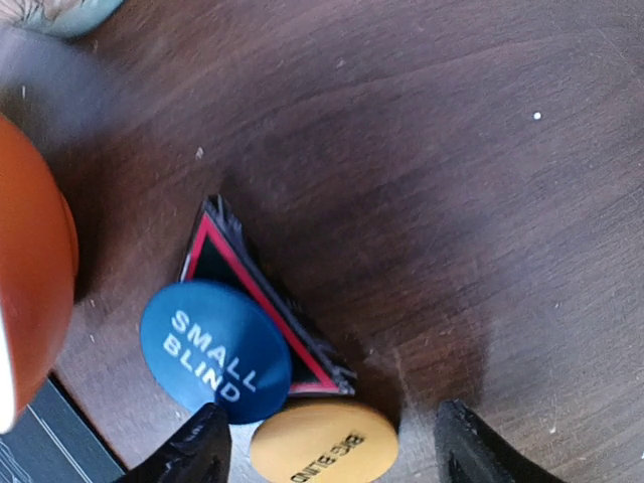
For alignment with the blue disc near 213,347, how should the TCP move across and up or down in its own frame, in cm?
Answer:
Relative to where the gripper currently aims, the blue disc near 213,347 lies 3.3 cm to the left and 2.5 cm up.
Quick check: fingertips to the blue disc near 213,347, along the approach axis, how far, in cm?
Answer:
In the gripper's forward direction, the gap from the tips to the blue disc near 213,347 measures 0.5 cm.
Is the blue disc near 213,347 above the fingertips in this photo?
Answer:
Yes.
